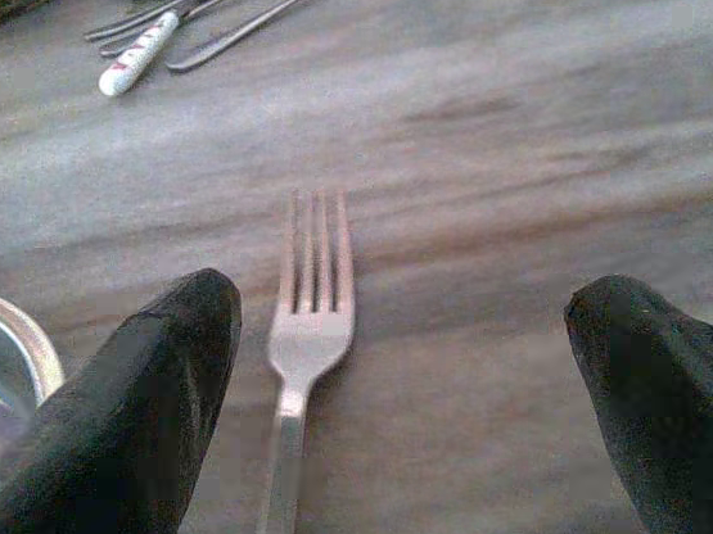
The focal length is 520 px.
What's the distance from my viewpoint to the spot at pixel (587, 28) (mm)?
236mm.
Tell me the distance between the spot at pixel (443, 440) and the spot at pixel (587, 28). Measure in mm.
210mm.
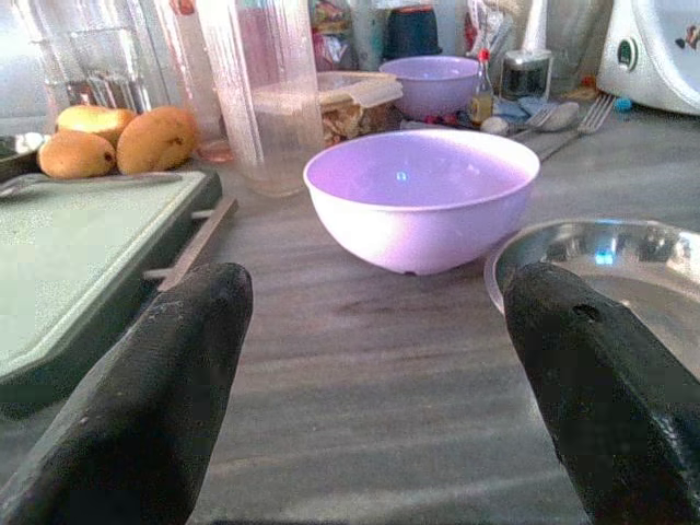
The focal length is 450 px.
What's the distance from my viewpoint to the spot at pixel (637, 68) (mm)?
503mm.
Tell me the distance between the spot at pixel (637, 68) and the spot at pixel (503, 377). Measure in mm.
481mm.
